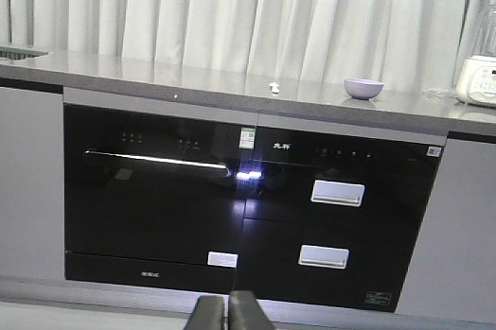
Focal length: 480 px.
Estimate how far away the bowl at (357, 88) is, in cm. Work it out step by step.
Physical size ≈ 11.8 cm
Opposite edges: (345, 87), (380, 91)
Size in pixels = √((380 - 345)² + (91 - 87)²) = 35 px
Distance from the camera = focal length · physical size / size in pixels = 480 · 11.8 / 35 = 161.8 cm
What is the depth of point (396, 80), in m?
1.999
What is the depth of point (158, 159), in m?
1.497
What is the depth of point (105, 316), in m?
1.732
